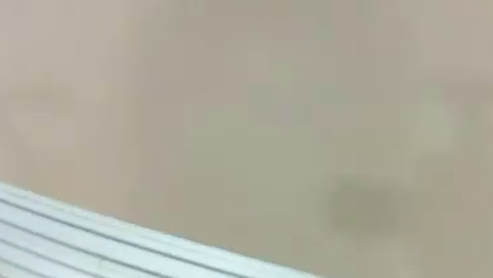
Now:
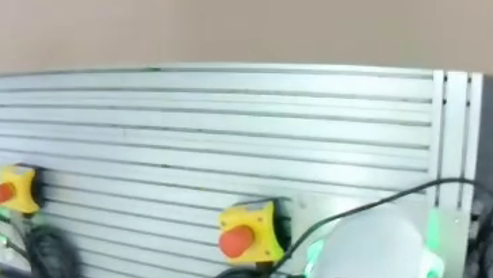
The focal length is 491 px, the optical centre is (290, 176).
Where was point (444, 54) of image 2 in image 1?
out of view
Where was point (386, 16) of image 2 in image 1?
[491, 267]
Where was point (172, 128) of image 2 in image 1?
[164, 276]
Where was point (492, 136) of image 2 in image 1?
hidden
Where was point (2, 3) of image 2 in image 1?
out of view
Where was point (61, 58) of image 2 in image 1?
[55, 192]
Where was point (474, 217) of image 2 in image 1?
out of view
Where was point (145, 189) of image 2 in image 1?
out of view
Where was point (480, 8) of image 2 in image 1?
out of view
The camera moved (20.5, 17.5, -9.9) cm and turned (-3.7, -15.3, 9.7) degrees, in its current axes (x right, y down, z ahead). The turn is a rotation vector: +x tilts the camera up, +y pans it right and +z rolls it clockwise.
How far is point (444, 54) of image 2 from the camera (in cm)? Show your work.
In image 1: out of view, so can't triangulate
Depth by eye ≈ 45.3 cm
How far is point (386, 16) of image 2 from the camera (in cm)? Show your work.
In image 1: (491, 267)
Lens distortion: too large to triangulate
Depth by eye ≈ 46.0 cm
